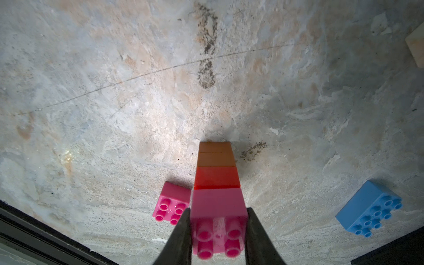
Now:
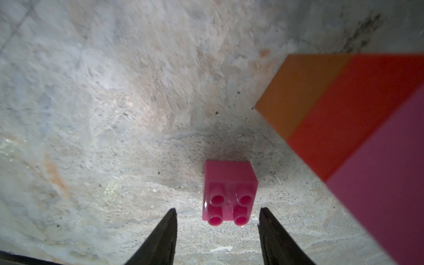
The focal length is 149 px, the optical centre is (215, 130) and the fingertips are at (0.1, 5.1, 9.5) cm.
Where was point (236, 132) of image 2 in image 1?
[187, 172]
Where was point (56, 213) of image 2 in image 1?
[55, 185]
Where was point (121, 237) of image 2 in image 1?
[92, 213]
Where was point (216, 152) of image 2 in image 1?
[173, 179]
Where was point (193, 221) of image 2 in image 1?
[146, 215]
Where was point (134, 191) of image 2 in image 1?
[115, 186]
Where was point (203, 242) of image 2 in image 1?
[148, 232]
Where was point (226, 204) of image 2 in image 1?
[168, 210]
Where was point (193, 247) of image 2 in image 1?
[140, 233]
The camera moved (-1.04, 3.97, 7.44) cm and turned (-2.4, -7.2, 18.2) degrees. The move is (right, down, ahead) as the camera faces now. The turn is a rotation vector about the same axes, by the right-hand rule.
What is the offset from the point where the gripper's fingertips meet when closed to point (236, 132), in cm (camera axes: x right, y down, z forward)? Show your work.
Match in image 1: (187, 172)
Lens distortion: small, but non-square pixels can throw off triangulation
Depth ≈ 9.4 cm
Right of the camera = (x - centre x) * depth / focal length = (236 - 215) * 9.4 / 149 = 1.3 cm
Down from the camera = (y - centre y) * depth / focal length = (132 - 130) * 9.4 / 149 = 0.1 cm
Offset = (right, down, depth) - fingertips = (1.3, 0.1, 9.4) - (0.1, 5.1, 9.5) = (1.2, -5.0, -0.1) cm
Between the fingers? no
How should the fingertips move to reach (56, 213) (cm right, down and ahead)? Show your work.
Match in image 1: (55, 185)
Lens distortion: small
Without the rotation = (55, 185) rotated by (2.4, 7.2, -18.2) degrees = (113, 211)
Parallax in x = 113 - 56 = 57 px
Pixels from centre = 113 - 215 = -102 px
Depth = (focal length * move right - pixels from centre * move ahead) / parallax = (149 * (-1.04) - (-102) * 7.44) / 57 = (-154.96 - (-758.88)) / 57 = 603.92 / 57 = 10.6 cm
Right of the camera ≈ -11.4 cm
Down from the camera ≈ 5.5 cm
Offset = (right, down, depth) - fingertips = (-11.4, 5.5, 10.6) - (0.1, 5.1, 9.5) = (-11.5, 0.4, 1.1) cm
Between the fingers? no
